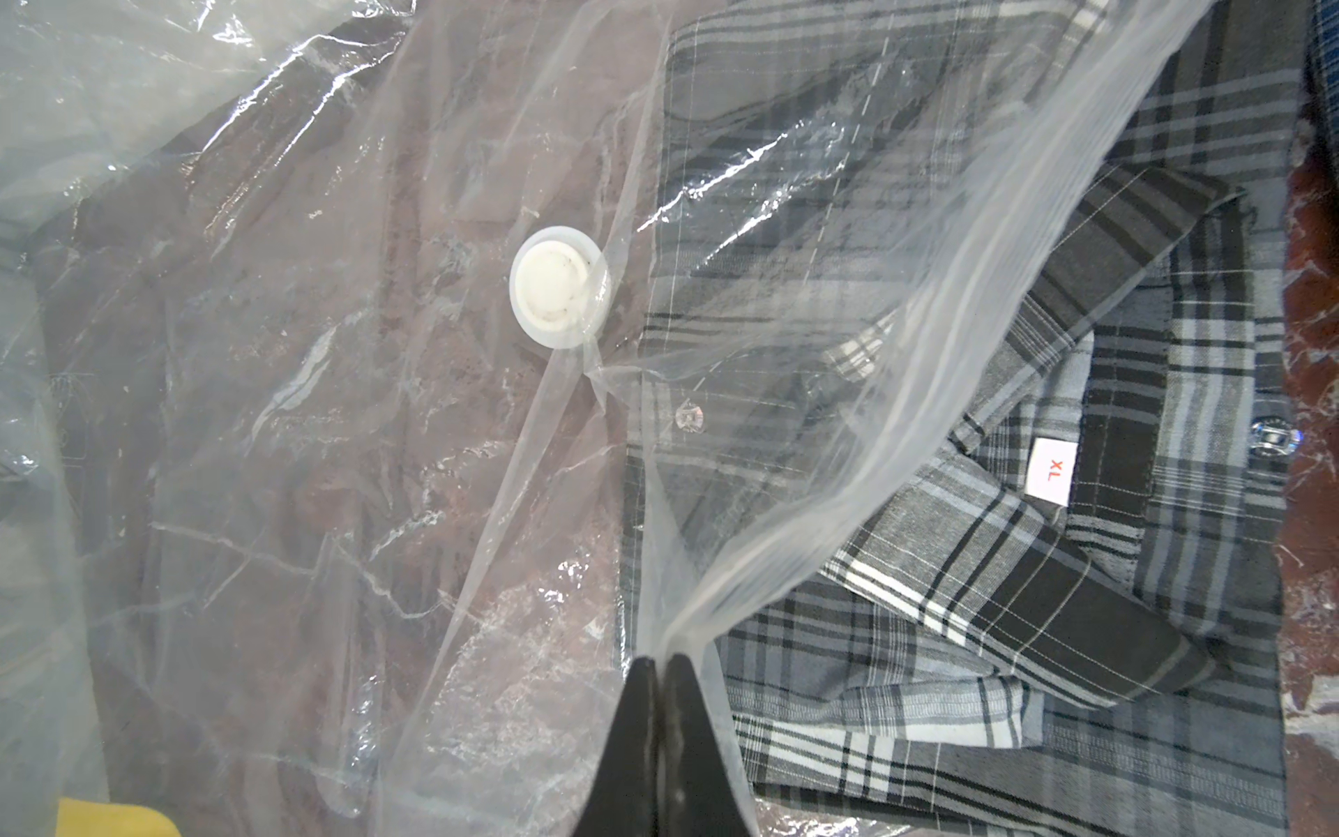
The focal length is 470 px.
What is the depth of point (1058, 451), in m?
0.177
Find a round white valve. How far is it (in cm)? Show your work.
Pixel: (560, 274)
Endpoints: (556, 226), (564, 348)
Span in the image = sqrt((564 - 556)^2 + (348 - 226)^2) = 122 px
Physical span ≈ 5.9 cm
Distance = focal length * physical span / span in the image = 470 * 5.9 / 122 = 22.7 cm
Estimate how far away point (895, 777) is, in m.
0.183
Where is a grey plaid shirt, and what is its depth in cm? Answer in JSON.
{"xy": [1015, 626], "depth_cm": 17.0}
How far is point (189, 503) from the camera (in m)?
0.301
